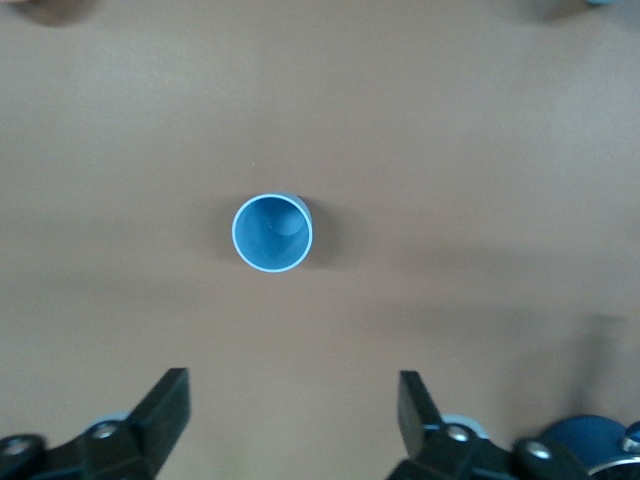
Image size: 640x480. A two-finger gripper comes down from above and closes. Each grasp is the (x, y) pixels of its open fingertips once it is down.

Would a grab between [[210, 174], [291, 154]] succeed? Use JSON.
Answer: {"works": false, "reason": "misses"}

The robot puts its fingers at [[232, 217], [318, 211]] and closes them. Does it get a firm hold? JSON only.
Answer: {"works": true}

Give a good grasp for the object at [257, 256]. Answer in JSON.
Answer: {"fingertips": [[241, 202], [311, 252]]}

